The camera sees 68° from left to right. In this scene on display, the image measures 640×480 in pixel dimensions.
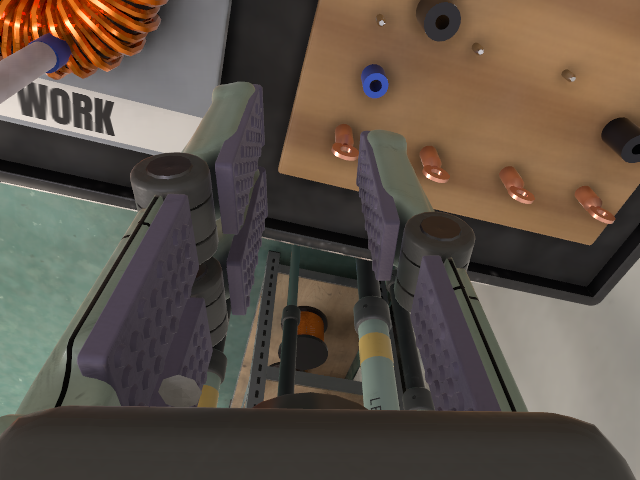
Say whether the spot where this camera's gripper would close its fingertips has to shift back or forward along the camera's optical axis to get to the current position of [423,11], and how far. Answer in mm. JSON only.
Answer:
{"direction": "forward", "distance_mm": 77}

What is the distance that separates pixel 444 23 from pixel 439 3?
0.012 meters

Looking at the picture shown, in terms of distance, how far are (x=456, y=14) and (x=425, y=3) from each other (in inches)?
0.65

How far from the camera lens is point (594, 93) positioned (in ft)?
0.807

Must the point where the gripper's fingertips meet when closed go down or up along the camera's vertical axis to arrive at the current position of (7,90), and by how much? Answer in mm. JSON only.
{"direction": "up", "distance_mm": 34}

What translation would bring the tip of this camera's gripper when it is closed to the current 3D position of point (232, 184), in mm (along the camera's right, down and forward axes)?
(-16, 4, -34)

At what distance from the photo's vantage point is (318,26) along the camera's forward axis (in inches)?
8.92

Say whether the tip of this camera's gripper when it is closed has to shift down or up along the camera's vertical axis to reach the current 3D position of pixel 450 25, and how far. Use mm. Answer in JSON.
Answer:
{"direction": "up", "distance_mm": 78}

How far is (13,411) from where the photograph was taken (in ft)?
6.922

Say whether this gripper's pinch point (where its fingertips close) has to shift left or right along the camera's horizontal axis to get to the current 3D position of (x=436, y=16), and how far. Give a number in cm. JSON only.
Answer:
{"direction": "right", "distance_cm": 5.3}

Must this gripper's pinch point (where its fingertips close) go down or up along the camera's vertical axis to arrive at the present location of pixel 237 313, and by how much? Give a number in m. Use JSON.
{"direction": "down", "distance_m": 0.034}

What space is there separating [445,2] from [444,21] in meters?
0.012

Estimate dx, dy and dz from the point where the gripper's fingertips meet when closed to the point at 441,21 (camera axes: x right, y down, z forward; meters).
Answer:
(0.058, -0.085, 0.083)

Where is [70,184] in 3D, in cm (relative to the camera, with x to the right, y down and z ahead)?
(-14.8, -3.3, 28.0)

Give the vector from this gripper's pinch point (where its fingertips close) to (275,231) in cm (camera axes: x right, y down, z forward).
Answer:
(-2.6, 1.0, 16.6)

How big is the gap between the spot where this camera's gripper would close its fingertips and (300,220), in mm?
174

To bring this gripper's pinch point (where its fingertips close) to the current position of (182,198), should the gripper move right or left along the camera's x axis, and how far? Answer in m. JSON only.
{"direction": "left", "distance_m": 0.022}

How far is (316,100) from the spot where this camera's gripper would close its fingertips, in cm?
13.1

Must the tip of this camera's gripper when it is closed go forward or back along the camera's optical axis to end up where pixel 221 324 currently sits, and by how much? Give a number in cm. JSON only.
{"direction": "back", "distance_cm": 1.9}

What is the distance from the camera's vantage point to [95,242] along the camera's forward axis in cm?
152.9
